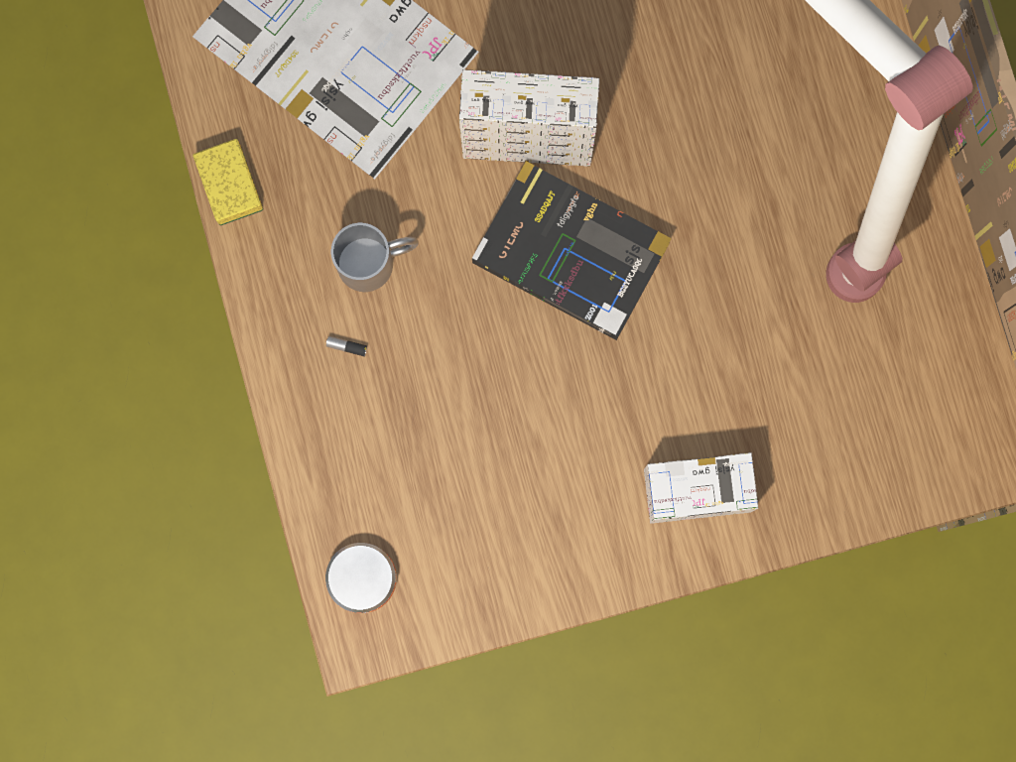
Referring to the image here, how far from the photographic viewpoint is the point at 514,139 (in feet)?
8.219

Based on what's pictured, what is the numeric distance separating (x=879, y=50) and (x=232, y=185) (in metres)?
0.947

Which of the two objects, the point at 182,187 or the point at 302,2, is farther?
the point at 182,187

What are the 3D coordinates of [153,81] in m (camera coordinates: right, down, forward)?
(-0.575, -0.485, 3.379)

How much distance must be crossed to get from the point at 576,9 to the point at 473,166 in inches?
9.51

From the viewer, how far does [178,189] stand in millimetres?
3357

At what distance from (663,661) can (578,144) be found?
1.055 m

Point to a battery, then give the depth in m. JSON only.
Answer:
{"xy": [346, 346], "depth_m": 2.579}

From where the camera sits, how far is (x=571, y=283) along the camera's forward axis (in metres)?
2.571

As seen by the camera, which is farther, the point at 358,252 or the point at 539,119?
the point at 358,252

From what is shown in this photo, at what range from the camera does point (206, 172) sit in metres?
2.587

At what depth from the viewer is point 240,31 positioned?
2643mm

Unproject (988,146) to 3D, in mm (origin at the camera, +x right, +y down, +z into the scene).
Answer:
(564, -275, 2444)

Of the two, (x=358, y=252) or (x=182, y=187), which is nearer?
(x=358, y=252)

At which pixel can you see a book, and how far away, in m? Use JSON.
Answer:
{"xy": [571, 250], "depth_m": 2.576}

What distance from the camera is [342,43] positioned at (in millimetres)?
2641

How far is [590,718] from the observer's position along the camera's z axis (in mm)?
3250

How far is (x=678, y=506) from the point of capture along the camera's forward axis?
248.7 centimetres

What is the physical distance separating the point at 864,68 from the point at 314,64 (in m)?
0.697
